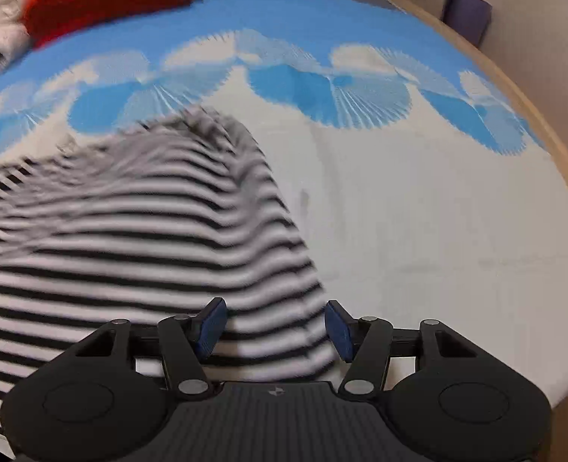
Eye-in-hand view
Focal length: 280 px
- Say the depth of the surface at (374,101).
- 36.6cm
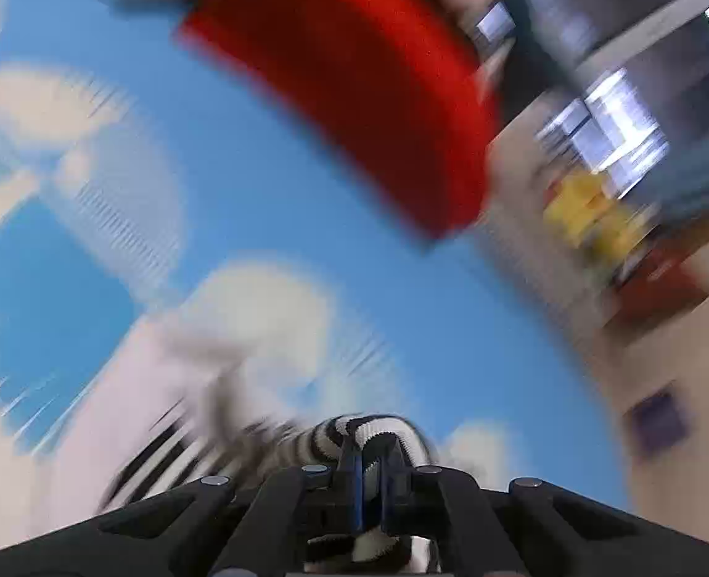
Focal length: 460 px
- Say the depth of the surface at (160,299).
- 29.4cm
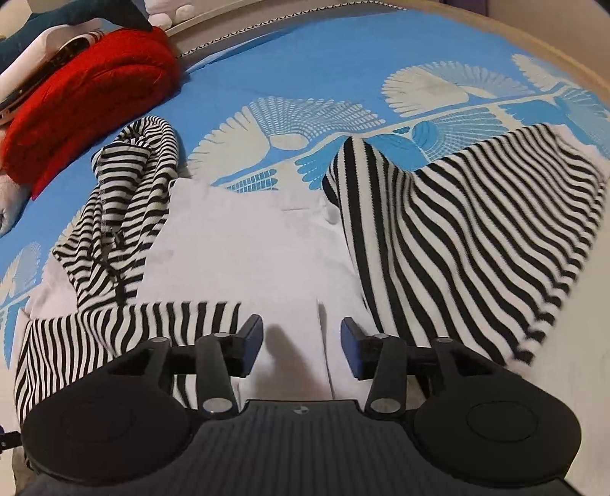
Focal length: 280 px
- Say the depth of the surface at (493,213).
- 19.9cm
